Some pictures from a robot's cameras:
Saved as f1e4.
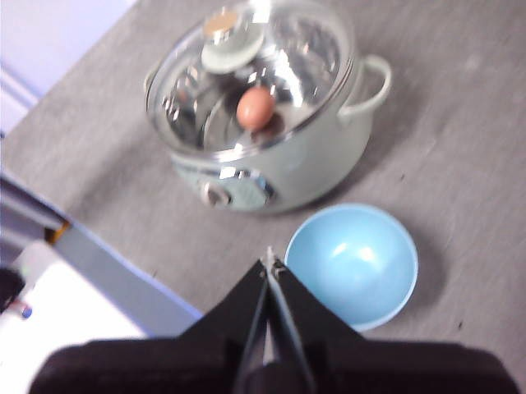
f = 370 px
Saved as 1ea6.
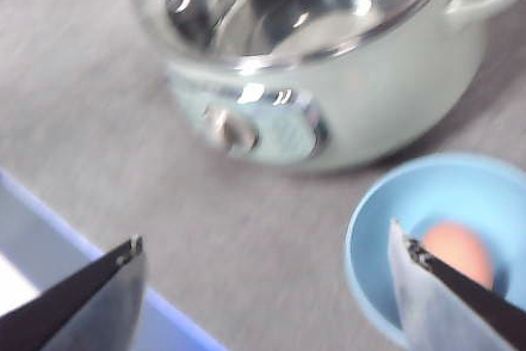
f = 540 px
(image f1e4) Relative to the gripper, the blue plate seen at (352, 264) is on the right.
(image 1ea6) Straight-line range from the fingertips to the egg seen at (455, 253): 21 centimeters.
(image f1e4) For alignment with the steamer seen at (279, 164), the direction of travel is right.
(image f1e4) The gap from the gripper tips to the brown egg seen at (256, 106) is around 33 centimeters.
